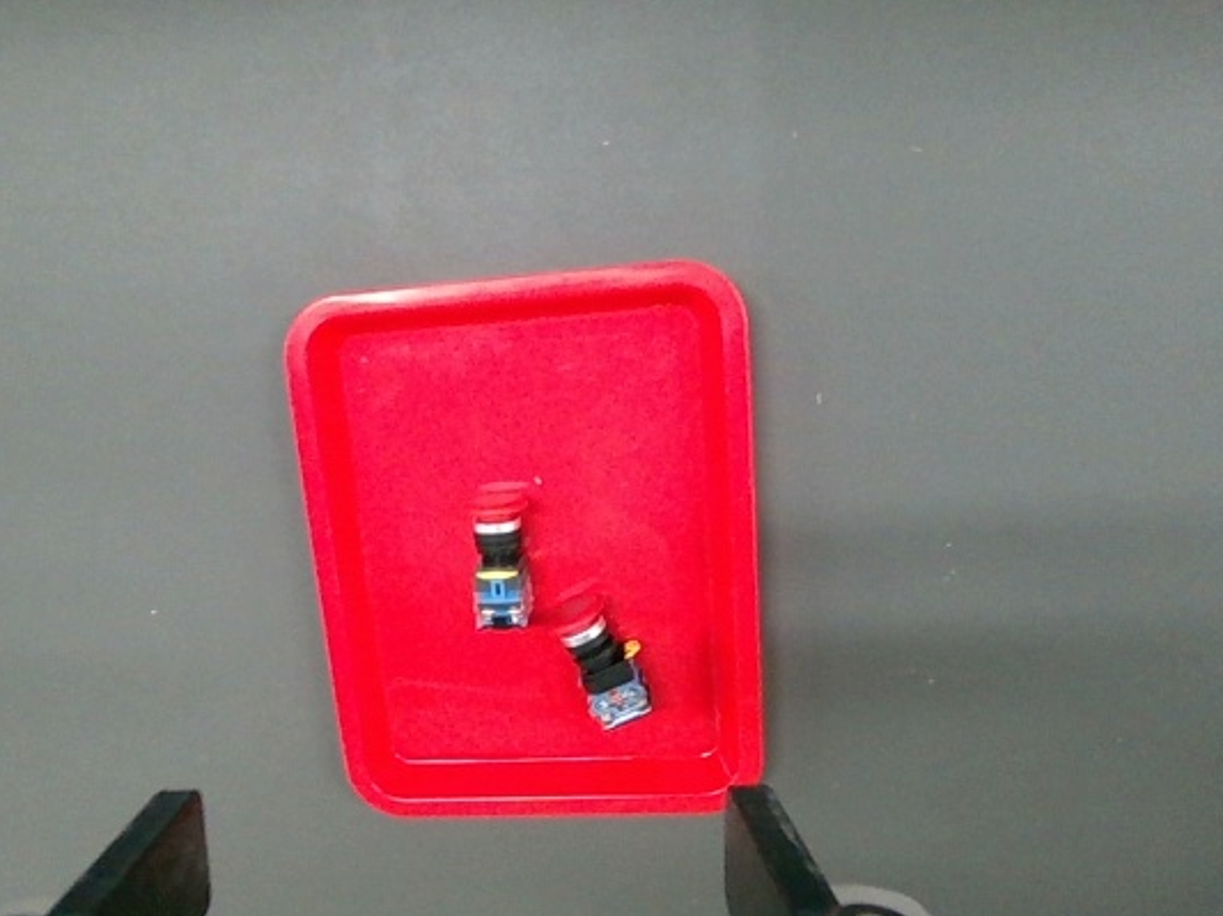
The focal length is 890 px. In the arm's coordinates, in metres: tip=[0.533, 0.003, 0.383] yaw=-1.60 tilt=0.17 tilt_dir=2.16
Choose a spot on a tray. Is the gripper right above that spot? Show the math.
Tray: pixel (324, 549)
Where the gripper would land: (599, 491)
Gap right in the picture ≈ -0.171 m
Gap up in the picture ≈ -0.034 m
Picture right, in the arm's axes = (cos(yaw), sin(yaw)) = (cos(-1.60), sin(-1.60)) = (-0.029, -1.000)
Picture up, in the arm's axes = (-sin(yaw), cos(yaw)) = (1.000, -0.029)
Move = gap right * picture right + gap up * picture up = -0.171 * (-0.029, -1.000) + (-0.034) * (1.000, -0.029) = (-0.029, 0.172) m
Goal = tip + move = (0.533, 0.003) + (-0.029, 0.172) = (0.504, 0.175) m
Length of the move = sqrt((-0.029)^2 + 0.172^2) = 0.174 m
Lined up (within 0.02 m)? 0.174 >= 0.02, so no
